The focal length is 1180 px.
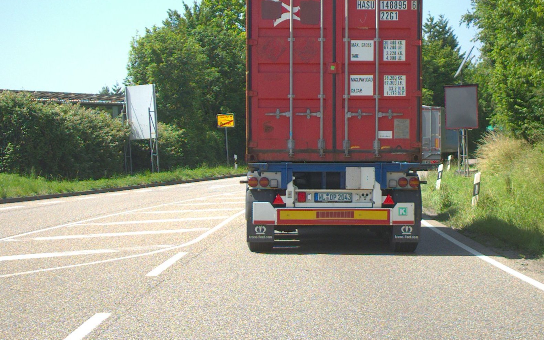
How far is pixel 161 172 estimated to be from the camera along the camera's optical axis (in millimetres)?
54859

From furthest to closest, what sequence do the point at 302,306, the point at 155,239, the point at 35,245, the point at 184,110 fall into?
the point at 184,110, the point at 155,239, the point at 35,245, the point at 302,306

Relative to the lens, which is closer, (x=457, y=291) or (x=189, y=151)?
(x=457, y=291)

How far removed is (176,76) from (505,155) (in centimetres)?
2672

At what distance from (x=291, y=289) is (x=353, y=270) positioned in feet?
7.12

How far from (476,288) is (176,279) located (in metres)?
3.39

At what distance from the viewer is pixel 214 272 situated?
47.0ft

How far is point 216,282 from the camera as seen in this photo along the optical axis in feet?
43.1

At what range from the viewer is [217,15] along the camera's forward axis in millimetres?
72687

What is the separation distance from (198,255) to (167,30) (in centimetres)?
4732

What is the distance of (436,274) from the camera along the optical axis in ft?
46.8

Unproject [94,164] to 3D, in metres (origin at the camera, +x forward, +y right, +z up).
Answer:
(44.21, -6.64, 0.20)

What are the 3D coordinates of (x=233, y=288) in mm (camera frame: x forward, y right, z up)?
(12707, -416, -1266)

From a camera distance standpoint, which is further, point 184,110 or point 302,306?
point 184,110

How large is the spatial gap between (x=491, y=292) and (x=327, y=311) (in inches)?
91.2

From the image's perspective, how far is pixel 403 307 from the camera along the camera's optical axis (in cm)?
1122

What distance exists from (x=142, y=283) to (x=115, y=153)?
3447 centimetres

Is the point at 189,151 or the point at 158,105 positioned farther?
the point at 189,151

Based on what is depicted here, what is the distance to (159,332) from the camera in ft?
31.9

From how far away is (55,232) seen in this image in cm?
2095

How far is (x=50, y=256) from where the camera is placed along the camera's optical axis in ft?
53.8

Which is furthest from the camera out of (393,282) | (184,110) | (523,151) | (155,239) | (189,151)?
(184,110)

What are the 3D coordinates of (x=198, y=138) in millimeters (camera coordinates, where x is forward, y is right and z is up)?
(60830, -3768, 1597)
